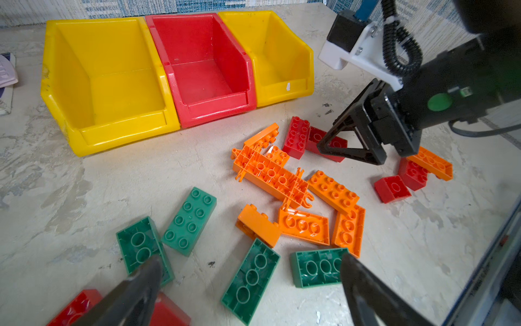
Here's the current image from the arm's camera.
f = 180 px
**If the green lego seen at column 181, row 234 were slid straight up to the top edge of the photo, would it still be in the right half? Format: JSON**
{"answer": "no"}

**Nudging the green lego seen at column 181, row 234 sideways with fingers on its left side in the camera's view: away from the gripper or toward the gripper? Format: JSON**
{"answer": "toward the gripper"}

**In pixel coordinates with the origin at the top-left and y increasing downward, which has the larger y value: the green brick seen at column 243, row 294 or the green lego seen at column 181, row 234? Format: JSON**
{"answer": "the green brick"}

